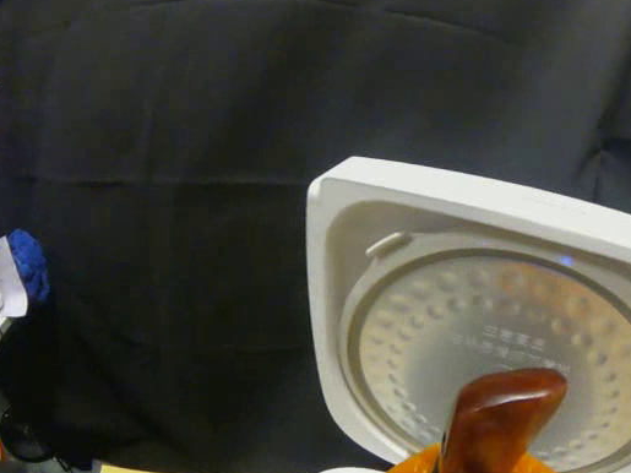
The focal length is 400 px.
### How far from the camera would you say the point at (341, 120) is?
Somewhere near 36.9 inches.

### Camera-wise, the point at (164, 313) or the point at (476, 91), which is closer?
It looks like the point at (476, 91) is nearer.

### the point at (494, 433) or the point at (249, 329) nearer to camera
The point at (494, 433) is closer.

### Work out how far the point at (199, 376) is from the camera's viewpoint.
Approximately 41.3 inches.

